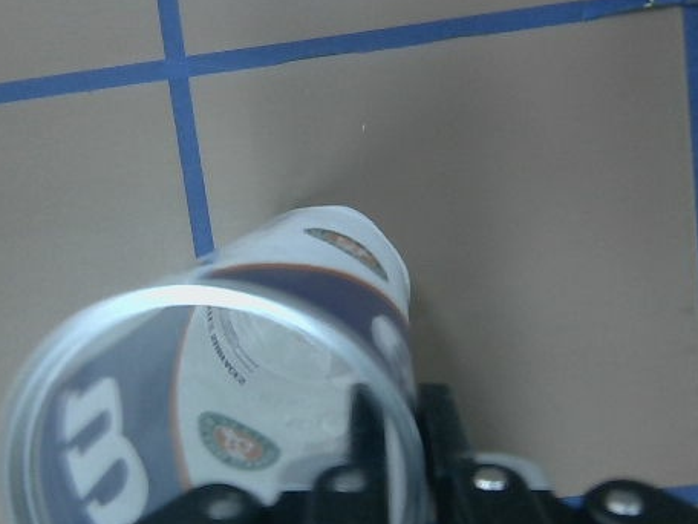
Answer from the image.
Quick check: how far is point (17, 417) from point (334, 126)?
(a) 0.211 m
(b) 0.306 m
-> (a) 0.211 m
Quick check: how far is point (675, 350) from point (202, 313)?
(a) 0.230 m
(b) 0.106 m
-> (a) 0.230 m
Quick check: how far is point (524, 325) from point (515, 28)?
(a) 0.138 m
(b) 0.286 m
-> (a) 0.138 m
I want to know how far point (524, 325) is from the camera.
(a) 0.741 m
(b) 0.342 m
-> (b) 0.342 m
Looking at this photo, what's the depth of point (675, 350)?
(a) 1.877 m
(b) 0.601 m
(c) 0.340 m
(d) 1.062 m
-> (c) 0.340 m
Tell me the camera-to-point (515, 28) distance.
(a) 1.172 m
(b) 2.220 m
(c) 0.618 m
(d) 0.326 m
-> (d) 0.326 m
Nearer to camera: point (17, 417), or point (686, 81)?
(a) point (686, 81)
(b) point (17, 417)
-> (b) point (17, 417)
